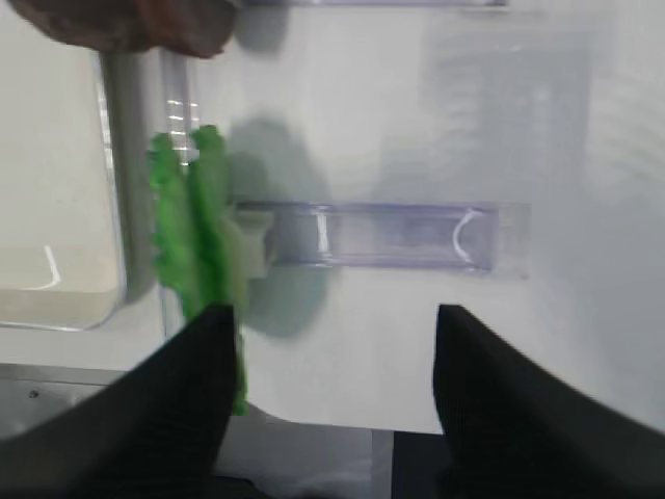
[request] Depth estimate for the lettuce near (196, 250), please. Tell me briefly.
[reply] 7.2 in or so.
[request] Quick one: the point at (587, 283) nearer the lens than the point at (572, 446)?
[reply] Nope
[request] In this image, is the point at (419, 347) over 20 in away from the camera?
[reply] Nope
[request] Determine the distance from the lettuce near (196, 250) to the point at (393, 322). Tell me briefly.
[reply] ~5.1 in
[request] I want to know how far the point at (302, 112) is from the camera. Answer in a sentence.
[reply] The point at (302, 112) sits about 9.8 in away.
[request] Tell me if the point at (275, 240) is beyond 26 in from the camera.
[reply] Nope
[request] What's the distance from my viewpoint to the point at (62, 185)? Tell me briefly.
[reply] Roughly 10.6 in from the viewpoint.
